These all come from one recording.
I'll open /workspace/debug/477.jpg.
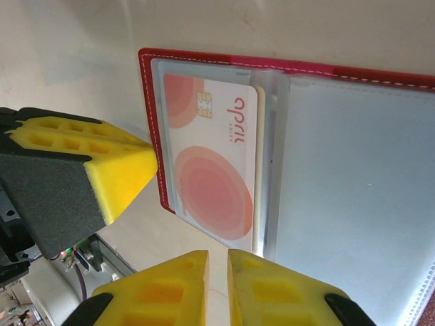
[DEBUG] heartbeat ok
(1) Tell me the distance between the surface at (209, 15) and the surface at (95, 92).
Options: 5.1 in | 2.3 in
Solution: 5.1 in
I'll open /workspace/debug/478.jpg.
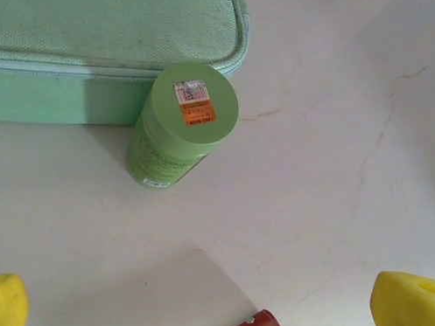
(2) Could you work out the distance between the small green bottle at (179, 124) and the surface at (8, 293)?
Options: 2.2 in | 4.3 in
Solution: 4.3 in
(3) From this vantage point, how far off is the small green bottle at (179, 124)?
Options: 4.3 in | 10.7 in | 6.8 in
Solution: 6.8 in
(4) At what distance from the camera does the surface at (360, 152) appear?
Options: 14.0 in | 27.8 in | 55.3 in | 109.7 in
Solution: 14.0 in
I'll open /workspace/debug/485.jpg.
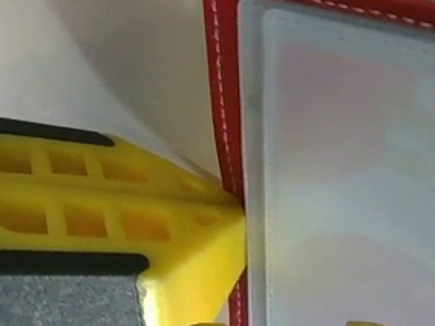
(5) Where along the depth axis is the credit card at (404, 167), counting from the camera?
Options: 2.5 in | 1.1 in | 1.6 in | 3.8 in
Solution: 3.8 in
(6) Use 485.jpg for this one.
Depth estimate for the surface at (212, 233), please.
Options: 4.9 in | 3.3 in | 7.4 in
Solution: 4.9 in
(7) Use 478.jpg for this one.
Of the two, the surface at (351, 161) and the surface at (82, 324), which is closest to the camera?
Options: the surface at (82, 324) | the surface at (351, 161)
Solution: the surface at (82, 324)
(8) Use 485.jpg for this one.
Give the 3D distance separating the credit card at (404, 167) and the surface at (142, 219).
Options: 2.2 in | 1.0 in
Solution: 2.2 in
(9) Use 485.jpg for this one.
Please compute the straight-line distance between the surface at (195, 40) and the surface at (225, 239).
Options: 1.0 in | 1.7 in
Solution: 1.7 in
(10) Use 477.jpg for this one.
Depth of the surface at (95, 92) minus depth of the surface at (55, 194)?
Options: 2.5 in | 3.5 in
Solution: 3.5 in
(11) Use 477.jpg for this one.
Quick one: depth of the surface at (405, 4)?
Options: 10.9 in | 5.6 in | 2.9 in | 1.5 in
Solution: 2.9 in
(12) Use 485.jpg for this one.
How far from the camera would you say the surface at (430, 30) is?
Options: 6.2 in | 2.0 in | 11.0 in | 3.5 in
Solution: 3.5 in
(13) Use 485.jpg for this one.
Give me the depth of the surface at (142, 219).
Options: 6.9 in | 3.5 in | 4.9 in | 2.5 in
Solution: 4.9 in
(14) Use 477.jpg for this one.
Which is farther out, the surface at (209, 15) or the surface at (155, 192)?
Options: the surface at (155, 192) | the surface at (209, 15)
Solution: the surface at (155, 192)
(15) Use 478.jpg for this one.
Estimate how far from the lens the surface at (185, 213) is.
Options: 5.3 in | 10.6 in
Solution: 10.6 in
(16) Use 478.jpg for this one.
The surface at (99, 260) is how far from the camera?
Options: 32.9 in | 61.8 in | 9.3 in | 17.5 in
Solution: 9.3 in
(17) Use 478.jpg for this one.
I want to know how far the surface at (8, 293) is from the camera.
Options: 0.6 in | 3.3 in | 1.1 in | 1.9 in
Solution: 3.3 in
